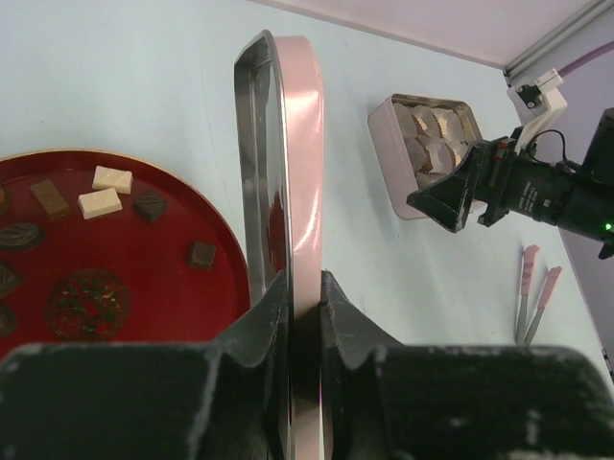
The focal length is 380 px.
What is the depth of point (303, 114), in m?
0.099
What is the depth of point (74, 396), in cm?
3.2
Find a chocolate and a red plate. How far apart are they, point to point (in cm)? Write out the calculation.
Chocolate: pixel (45, 192), depth: about 34.1 cm
Red plate: pixel (182, 302), depth: about 37.9 cm
Gap in the image plane: about 15.7 cm
Depth gap = 37.9 - 34.1 = 3.8 cm
Straight-line distance = sqrt(gap in the image plane^2 + depth gap^2) = sqrt(15.7^2 + 3.8^2) = 16.2 cm
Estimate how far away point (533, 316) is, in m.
0.622
